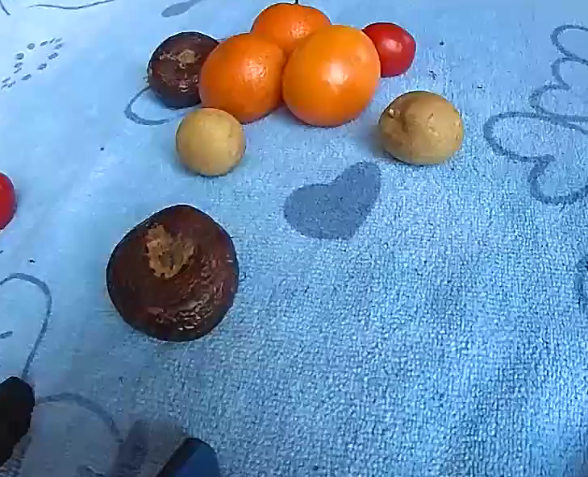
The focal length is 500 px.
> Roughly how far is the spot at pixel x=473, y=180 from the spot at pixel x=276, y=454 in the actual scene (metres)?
Estimated: 0.107 metres.
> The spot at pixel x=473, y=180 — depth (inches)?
About 6.2 inches from the camera.
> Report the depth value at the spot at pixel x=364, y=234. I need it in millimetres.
Somewhere near 151 millimetres.
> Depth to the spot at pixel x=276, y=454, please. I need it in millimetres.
The camera is 110 millimetres from the spot at pixel x=276, y=454.
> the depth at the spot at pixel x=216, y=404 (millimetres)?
Its depth is about 122 millimetres.
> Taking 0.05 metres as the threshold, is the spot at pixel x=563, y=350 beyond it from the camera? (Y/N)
Y.
